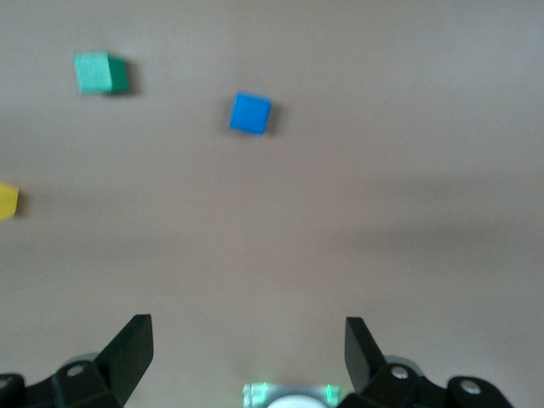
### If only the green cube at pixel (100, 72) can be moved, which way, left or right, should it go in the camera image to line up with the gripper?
right

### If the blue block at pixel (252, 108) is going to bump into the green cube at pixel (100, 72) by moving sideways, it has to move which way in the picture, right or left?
left

